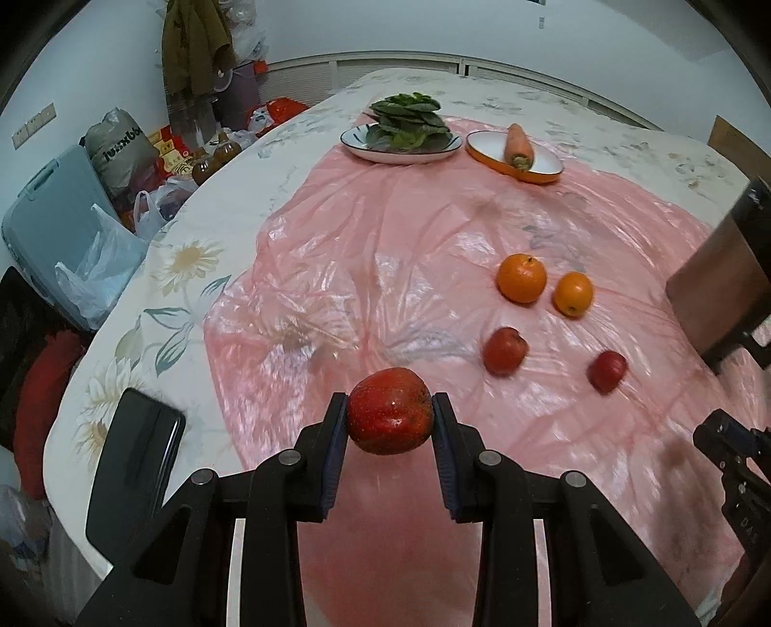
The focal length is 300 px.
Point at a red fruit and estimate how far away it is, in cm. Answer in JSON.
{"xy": [389, 405], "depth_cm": 9.9}
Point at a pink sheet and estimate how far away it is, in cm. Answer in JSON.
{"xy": [373, 270], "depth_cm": 24.5}
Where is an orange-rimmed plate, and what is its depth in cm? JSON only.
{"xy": [483, 144], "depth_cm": 40.6}
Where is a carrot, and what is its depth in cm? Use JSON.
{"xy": [518, 153], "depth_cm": 34.6}
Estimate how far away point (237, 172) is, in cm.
40.8
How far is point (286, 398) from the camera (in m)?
0.185
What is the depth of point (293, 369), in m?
0.197
